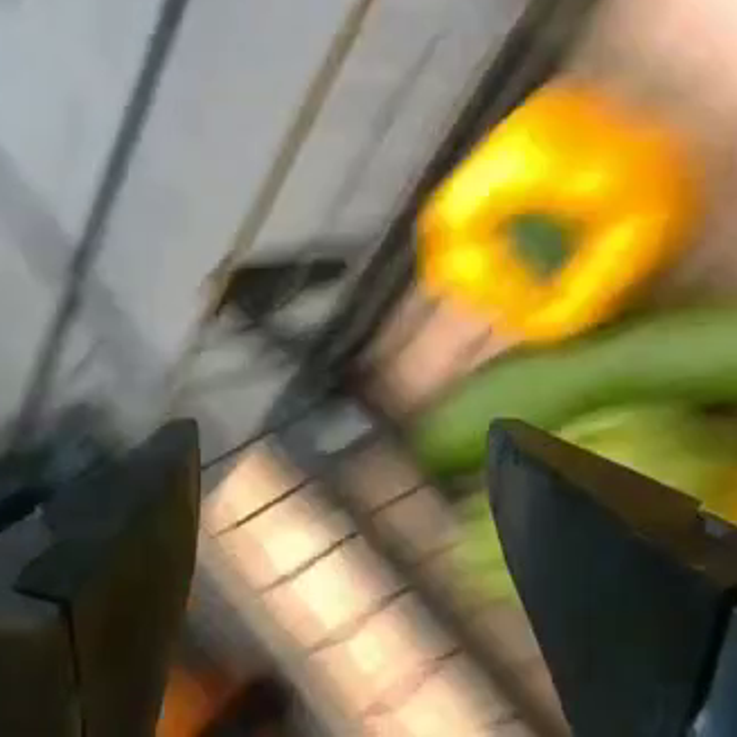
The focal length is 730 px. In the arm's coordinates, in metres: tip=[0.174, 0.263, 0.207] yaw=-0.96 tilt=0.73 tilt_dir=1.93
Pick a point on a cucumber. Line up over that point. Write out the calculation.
Cucumber: pixel (634, 366)
Going straight down, the gripper lands at: (652, 326)
Error right in the picture ≈ -0.003 m
Error up in the picture ≈ -0.013 m
Picture right, in the arm's axes = (cos(yaw), sin(yaw)) = (cos(-0.96), sin(-0.96)) = (0.574, -0.819)
Picture up, in the arm's axes = (-sin(yaw), cos(yaw)) = (0.819, 0.574)
Move = error right × picture right + error up × picture up = -0.003 × (0.574, -0.819) + (-0.013) × (0.819, 0.574) = (-0.012, -0.005) m
New position = tip + move = (0.174, 0.263) + (-0.012, -0.005) = (0.162, 0.258) m
Length of the move = √((-0.012)² + (-0.005)²) = 0.013 m
Lined up before moving (within 0.02 m)? 0.013 < 0.02, so yes
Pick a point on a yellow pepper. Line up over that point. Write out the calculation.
Yellow pepper: pixel (555, 206)
Going straight down, the gripper lands at: (652, 326)
Error right in the picture ≈ -0.025 m
Error up in the picture ≈ 0.038 m
Picture right, in the arm's axes = (cos(yaw), sin(yaw)) = (cos(-0.96), sin(-0.96)) = (0.574, -0.819)
Picture up, in the arm's axes = (-sin(yaw), cos(yaw)) = (0.819, 0.574)
Move = error right × picture right + error up × picture up = -0.025 × (0.574, -0.819) + 0.038 × (0.819, 0.574) = (0.017, 0.042) m
New position = tip + move = (0.174, 0.263) + (0.017, 0.042) = (0.191, 0.305) m
Length of the move = √(0.017² + 0.042²) = 0.045 m
Lined up before moving (within 0.02 m)? 0.045 ≥ 0.02, so no
